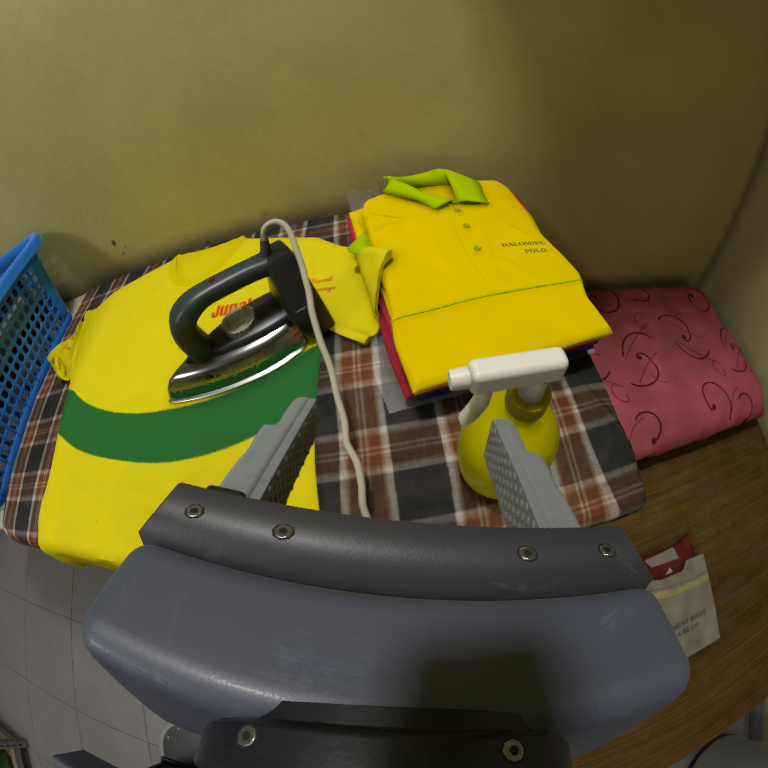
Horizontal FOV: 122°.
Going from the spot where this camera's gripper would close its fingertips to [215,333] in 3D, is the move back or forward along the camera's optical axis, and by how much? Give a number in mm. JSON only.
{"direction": "forward", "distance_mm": 248}

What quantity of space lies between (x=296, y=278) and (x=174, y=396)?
8.63 inches

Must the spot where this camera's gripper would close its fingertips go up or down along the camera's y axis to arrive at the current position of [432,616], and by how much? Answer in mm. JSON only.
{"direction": "down", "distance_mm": 18}

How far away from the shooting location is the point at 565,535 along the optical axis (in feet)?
0.231

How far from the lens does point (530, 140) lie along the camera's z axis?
52.7 cm

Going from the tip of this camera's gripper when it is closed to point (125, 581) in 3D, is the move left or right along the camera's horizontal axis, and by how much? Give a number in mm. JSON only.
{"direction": "left", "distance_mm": 54}

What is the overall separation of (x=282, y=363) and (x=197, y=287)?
139 millimetres

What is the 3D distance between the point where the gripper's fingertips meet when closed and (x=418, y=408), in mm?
224

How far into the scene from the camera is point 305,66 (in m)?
0.397

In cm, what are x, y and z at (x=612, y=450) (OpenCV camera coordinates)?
(24.4, 7.1, 32.8)

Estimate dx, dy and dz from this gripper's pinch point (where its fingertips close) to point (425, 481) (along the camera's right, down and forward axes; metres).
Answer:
(0.032, 0.074, 0.177)

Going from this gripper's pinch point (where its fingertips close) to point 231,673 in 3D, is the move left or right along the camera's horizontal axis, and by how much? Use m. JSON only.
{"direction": "left", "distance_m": 0.030}

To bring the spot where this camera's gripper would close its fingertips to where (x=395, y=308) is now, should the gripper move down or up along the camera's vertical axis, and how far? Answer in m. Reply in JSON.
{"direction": "up", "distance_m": 0.103}

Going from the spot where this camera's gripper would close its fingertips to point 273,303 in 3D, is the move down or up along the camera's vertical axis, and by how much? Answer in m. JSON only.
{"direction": "up", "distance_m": 0.120}

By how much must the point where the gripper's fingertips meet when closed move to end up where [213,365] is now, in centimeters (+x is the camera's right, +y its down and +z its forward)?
(-21.2, -4.2, 23.5)

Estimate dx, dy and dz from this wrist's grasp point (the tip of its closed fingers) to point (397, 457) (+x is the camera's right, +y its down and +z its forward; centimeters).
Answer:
(0.5, 5.4, 19.4)

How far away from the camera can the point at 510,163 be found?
57.0 centimetres

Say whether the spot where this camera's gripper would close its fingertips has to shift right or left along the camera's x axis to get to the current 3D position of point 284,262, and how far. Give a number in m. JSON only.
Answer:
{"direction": "left", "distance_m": 0.117}

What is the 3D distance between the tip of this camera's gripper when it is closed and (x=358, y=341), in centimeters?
28.4

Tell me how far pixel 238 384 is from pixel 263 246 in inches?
6.64
